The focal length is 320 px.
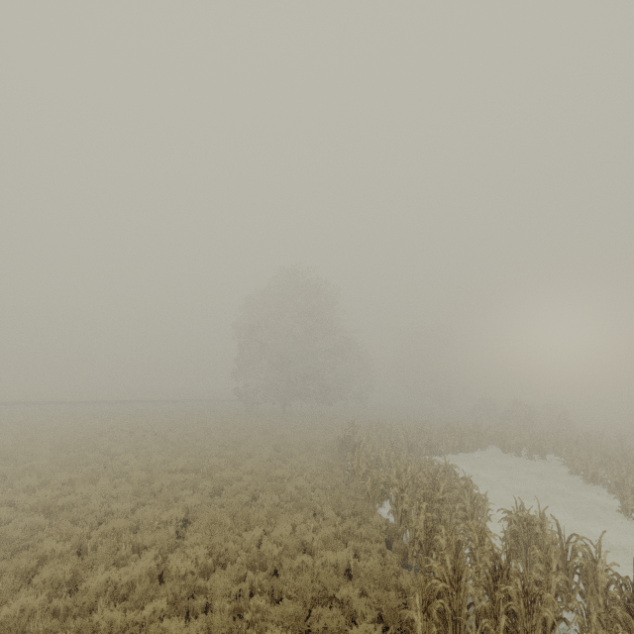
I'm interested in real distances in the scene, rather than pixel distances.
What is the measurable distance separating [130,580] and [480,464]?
23249 mm

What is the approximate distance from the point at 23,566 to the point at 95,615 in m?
2.43

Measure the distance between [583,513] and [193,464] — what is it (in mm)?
18552

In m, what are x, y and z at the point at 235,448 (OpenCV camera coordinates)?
(-5.01, 8.05, 19.44)

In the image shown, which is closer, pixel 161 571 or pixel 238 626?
pixel 238 626

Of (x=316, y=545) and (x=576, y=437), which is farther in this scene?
(x=576, y=437)

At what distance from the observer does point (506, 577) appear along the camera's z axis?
20.5 feet

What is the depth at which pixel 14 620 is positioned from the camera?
17.7 feet

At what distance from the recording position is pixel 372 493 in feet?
36.5

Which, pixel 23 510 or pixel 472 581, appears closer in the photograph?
pixel 472 581

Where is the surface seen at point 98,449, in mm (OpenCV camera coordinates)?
(-11423, 6916, 16578)

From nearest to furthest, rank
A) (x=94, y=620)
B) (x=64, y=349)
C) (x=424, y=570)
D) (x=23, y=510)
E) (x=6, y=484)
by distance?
(x=94, y=620), (x=424, y=570), (x=23, y=510), (x=6, y=484), (x=64, y=349)

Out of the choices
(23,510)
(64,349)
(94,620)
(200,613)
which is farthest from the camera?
(64,349)

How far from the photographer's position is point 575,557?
7.55m

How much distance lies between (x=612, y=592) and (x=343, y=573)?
17.7 ft

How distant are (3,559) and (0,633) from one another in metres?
2.93

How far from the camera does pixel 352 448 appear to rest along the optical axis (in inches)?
650
